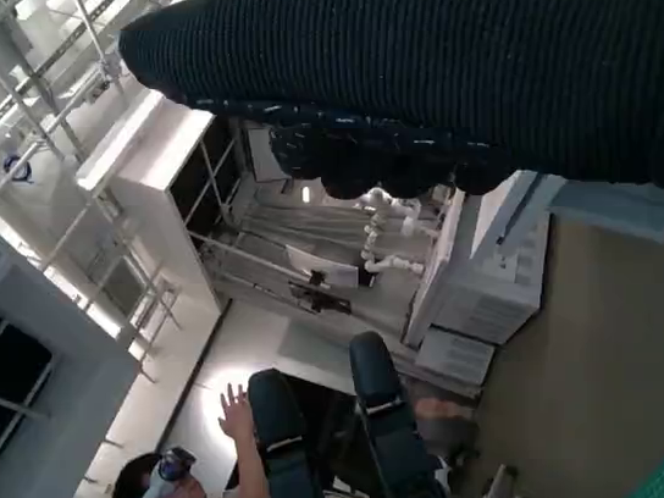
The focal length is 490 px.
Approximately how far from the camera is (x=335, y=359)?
4580 mm

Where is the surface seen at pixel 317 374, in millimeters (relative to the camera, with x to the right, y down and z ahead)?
(-125, 1142, 4505)

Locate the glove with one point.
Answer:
[472, 64]

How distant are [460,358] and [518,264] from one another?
42.97 inches

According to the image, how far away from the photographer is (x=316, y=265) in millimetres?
3695

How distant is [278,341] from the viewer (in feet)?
15.299

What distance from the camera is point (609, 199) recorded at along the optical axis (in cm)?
187.3

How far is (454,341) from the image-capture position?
4.030 meters

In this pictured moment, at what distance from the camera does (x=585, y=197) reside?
74.51 inches

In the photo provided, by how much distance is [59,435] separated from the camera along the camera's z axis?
306.4 cm

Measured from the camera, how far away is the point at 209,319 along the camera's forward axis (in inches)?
181.83

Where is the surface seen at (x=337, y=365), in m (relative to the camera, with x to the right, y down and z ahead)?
(0.054, 1.077, 4.554)
